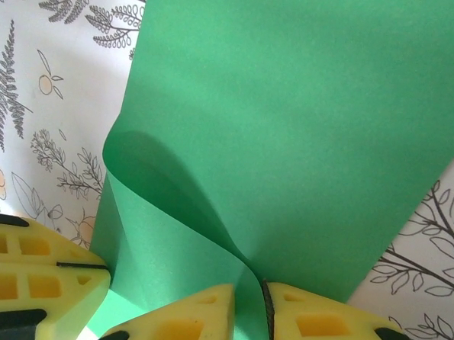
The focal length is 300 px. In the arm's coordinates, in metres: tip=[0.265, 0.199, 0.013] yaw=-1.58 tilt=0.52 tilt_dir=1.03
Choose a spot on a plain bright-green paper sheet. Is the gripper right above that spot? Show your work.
Plain bright-green paper sheet: at (284, 131)
Spot straight below the gripper: (250, 295)
Gap right in the image ≈ 0.010 m
Gap up in the image ≈ 0.051 m
Image right, in the arm's axes = (cos(yaw), sin(yaw)) = (cos(-1.58), sin(-1.58)) = (-0.009, -1.000)
Image up, in the arm's axes = (-sin(yaw), cos(yaw)) = (1.000, -0.009)
Move = gap right × image right + gap up × image up = 0.010 × (-0.009, -1.000) + 0.051 × (1.000, -0.009) = (0.051, -0.010) m
New position = tip + move = (0.265, 0.199) + (0.051, -0.010) = (0.316, 0.189) m
Distance to move = √(0.051² + (-0.010)²) = 0.052 m
Lined up (within 0.02 m)? 0.052 ≥ 0.02, so no
